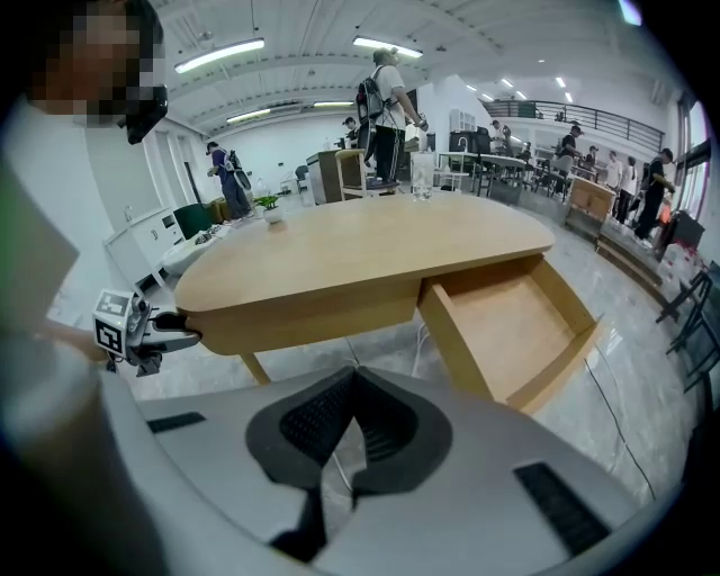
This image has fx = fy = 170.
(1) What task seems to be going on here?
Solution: Someone seems to be using hand-held grippers to work with the desk and its open drawer.
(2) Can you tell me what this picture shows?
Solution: A fisheye view from a gripper shows a light wooden desk with an open, empty drawer in a large white room where several people are standing or working in the background.
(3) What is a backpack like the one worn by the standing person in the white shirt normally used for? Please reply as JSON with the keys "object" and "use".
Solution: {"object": "backpack", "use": "carrying belongings on the back"}
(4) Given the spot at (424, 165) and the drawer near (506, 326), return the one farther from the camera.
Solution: the spot at (424, 165)
